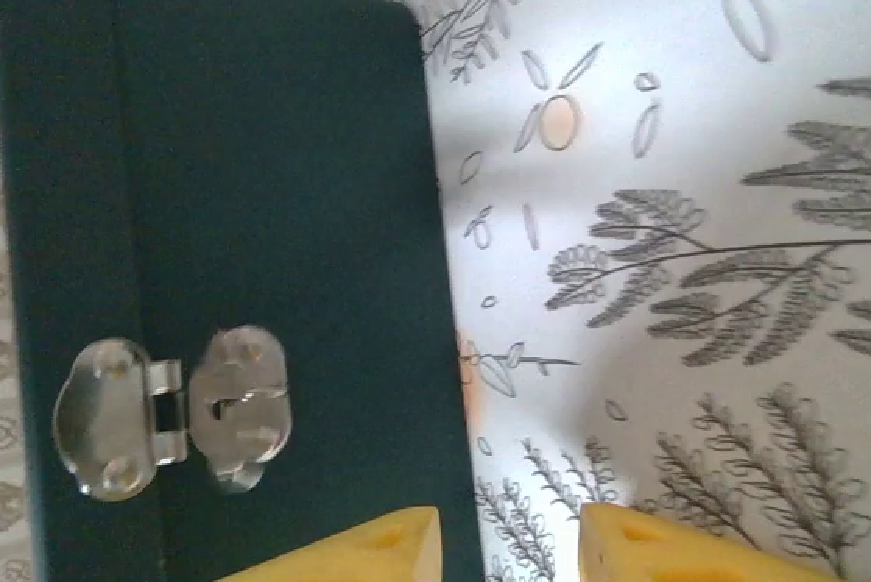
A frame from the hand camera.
Aligning the TCP with the box near column 218, row 208 requires a shift to the left.
To line up with the silver clasp near column 172, row 418, the gripper must shift left.
In the wrist camera image, the vertical offset of the silver clasp near column 172, row 418 from the gripper's pointing line is 1.9 cm up.
